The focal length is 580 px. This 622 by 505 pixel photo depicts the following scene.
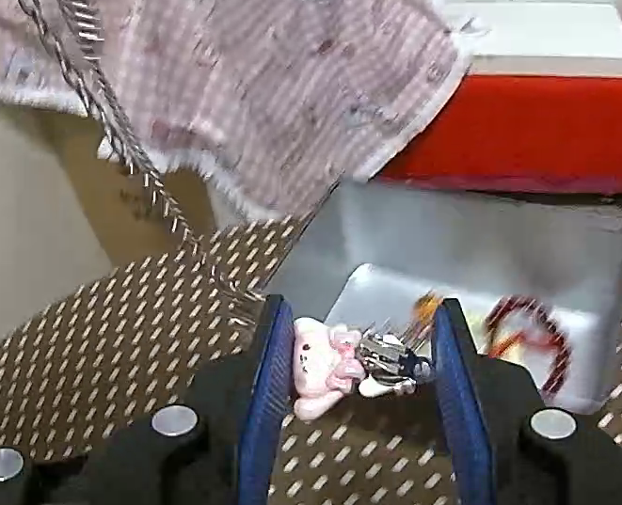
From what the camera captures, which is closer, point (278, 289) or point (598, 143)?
point (278, 289)

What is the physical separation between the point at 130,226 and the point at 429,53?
27.98 inches

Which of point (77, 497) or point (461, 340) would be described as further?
point (461, 340)

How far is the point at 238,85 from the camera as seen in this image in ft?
2.738

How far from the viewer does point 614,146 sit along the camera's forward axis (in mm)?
1114

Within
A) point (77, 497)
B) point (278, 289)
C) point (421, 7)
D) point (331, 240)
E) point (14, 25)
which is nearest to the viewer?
point (77, 497)

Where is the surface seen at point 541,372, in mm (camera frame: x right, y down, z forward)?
(107, 59, 256)

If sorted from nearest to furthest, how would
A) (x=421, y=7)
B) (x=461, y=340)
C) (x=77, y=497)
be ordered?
(x=77, y=497) → (x=461, y=340) → (x=421, y=7)

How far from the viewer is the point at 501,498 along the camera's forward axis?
0.070m

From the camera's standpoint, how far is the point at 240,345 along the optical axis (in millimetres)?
311

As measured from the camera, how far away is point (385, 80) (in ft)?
3.708

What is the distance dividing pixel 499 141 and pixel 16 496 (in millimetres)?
1238

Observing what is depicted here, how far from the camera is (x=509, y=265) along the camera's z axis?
272 mm

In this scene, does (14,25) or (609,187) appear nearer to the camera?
(14,25)

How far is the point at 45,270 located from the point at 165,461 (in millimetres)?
1153

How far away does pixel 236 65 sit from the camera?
84.1cm

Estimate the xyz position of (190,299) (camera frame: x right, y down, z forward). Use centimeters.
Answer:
(-7.2, 2.9, 34.1)

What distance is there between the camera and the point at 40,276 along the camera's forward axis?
1.090 meters

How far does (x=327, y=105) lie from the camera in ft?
3.591

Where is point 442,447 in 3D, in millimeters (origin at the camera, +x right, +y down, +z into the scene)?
(56, 87, 242)

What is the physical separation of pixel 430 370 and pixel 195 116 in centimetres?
72.7

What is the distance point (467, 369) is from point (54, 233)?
116.1 centimetres

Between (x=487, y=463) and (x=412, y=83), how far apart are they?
3.757 ft
